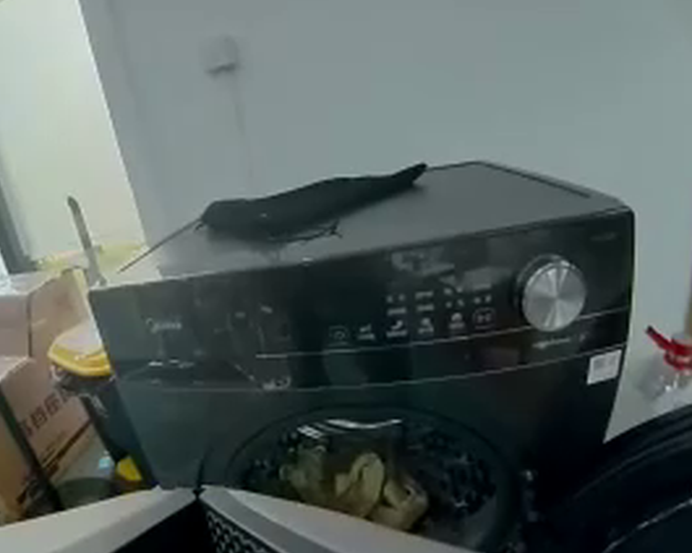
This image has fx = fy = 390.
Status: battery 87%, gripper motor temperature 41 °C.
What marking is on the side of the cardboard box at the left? Printed Chinese characters
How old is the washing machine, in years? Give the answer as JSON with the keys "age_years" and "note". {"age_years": null, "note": "The photo doesn't show how old the washing machine is."}
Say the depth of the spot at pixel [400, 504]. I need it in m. roughly 0.728 metres
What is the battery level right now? 87%
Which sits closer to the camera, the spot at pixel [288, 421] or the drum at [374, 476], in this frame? the spot at pixel [288, 421]
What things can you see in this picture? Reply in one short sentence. I can see a dark washing machine with clothes inside, a long black item on top of it, cardboard boxes, something yellow at the left and something with a red top at the right.
